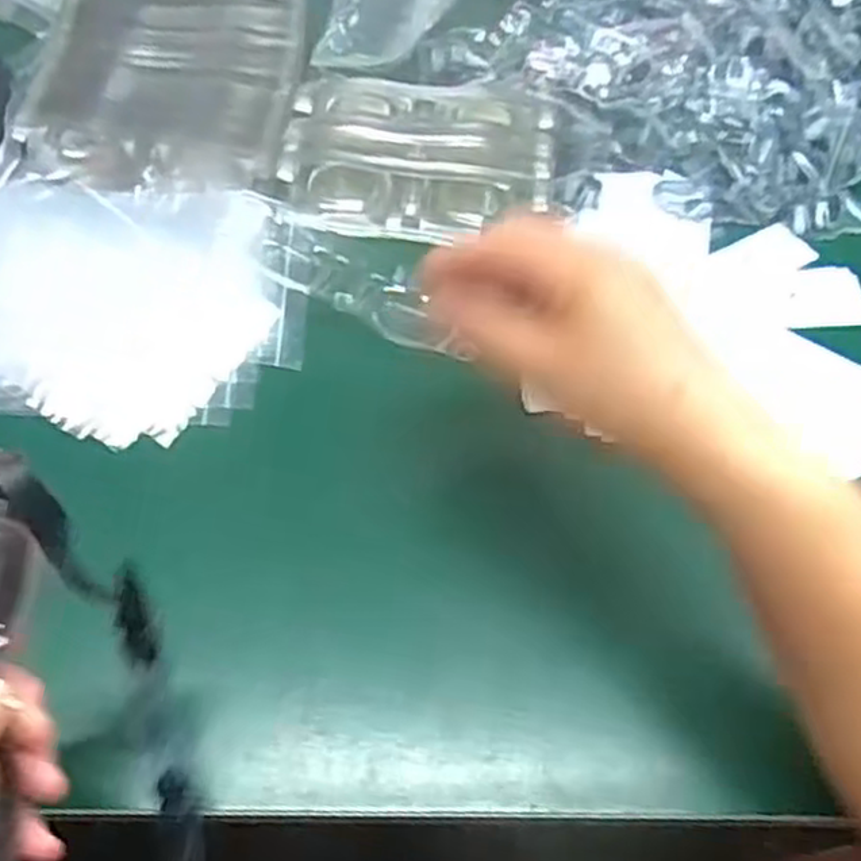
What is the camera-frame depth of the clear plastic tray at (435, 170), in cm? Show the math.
Edges: (285, 150), (552, 173)
Actual size across the view ~ 15.9 cm
Size in the image = sqrt((552 - 285)**2 + (173 - 150)**2) = 268 px
Focal length ~ 930 px
Distance = focal length * actual size / size in the image = 930 * 15.9 / 268 = 55.2 cm
